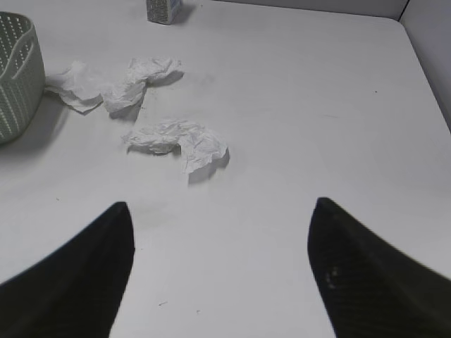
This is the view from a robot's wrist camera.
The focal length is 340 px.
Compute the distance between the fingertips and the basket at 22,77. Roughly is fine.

approximately 14 inches

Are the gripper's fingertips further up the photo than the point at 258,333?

yes

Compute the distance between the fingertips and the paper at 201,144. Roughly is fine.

approximately 11 inches

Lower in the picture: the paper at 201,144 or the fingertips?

the fingertips

